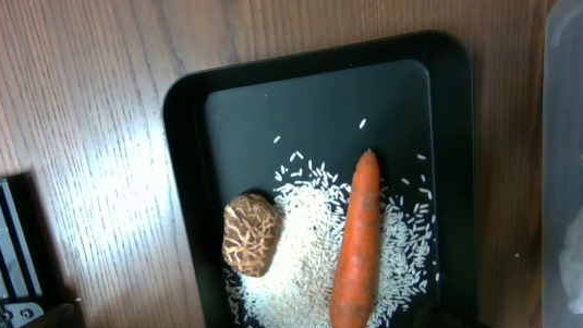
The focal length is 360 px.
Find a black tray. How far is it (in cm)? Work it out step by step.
Pixel: (393, 82)
Endpoints: (192, 250), (473, 200)
Size in pixels = sqrt((473 - 192)^2 + (250 - 200)^2) = 285 px
Actual size: about 18.9 cm
Depth = focal length * actual size / size in pixels = 360 * 18.9 / 285 = 23.9 cm
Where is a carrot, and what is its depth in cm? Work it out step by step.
Pixel: (357, 265)
Endpoints: (344, 241), (378, 247)
Size in pixels = sqrt((378 - 344)^2 + (247 - 241)^2) = 35 px
Actual size: about 2.4 cm
Depth = focal length * actual size / size in pixels = 360 * 2.4 / 35 = 24.7 cm
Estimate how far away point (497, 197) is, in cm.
25.0
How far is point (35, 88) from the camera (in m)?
0.28
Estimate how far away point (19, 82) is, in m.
0.28
